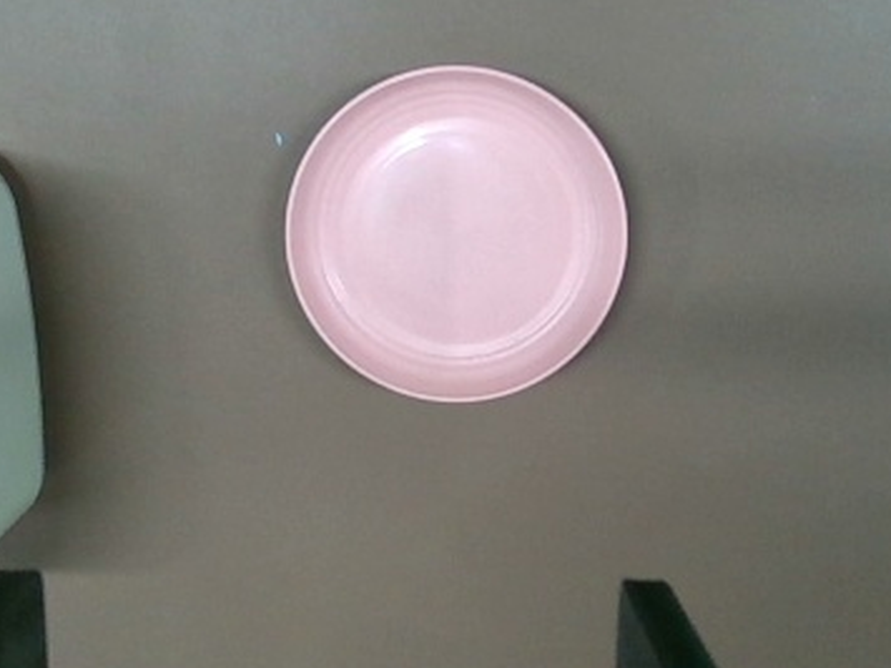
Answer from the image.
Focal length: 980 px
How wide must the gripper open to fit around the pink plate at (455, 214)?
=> 20.1 centimeters.
